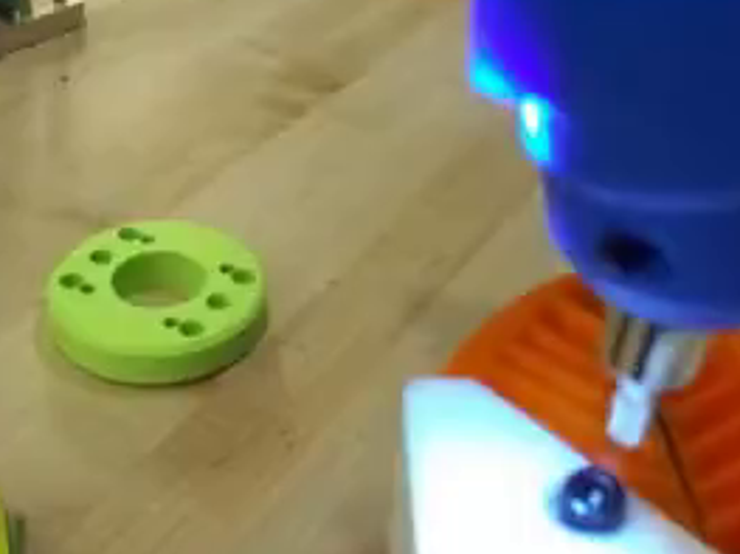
Would you say the point at (x=631, y=130) or the point at (x=305, y=52) is farther from the camera?
Answer: the point at (x=305, y=52)
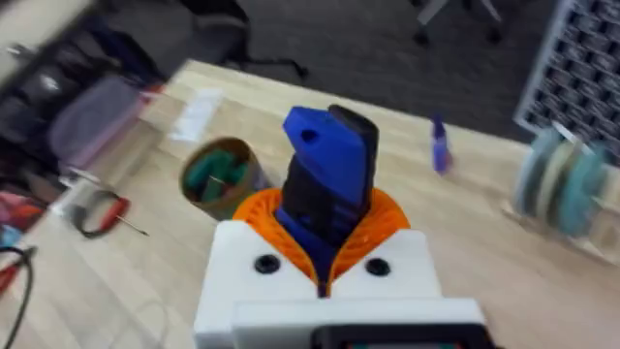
Would you say the blue screwdriver at (x=329, y=166) or the bucket at (x=218, y=174) is farther from the camera?
Answer: the bucket
